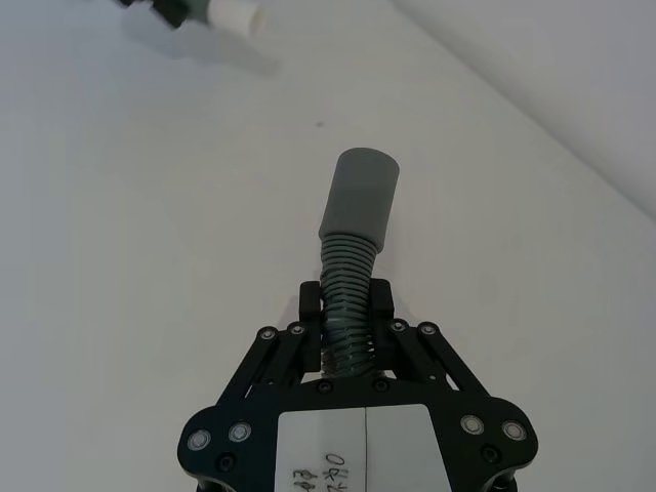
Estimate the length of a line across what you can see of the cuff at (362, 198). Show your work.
True size ≈ 2.7 cm
Edges: (330, 190), (391, 205)
Size in pixels = √((391 - 330)² + (205 - 190)²) = 63 px
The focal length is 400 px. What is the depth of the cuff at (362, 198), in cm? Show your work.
Depth = focal length · true size / size in pixels = 400 · 2.7 / 63 = 17.1 cm
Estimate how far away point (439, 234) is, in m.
0.277
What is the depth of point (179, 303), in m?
0.239
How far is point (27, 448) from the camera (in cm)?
19.2
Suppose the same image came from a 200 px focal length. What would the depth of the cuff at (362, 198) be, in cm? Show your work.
Depth = focal length · true size / size in pixels = 200 · 2.7 / 63 = 8.6 cm
